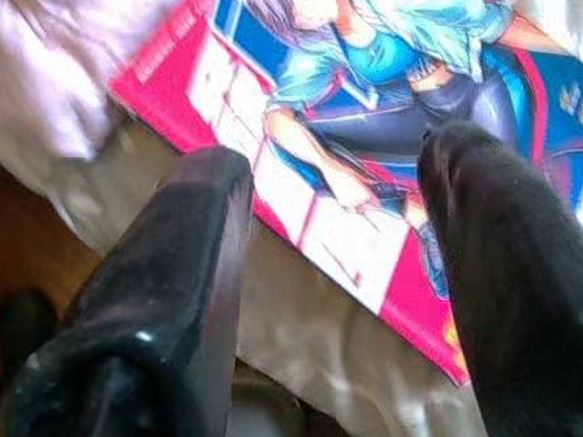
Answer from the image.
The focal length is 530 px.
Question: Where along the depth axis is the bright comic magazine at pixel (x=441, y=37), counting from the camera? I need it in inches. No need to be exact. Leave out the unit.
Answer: 9

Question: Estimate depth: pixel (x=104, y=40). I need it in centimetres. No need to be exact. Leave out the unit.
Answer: 23

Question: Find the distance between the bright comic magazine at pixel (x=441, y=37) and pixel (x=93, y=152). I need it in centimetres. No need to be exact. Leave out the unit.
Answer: 17

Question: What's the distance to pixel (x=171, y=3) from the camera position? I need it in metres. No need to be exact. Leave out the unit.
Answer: 0.23

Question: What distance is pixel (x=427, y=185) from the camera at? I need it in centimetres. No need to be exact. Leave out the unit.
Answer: 10

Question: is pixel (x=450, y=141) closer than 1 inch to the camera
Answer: no

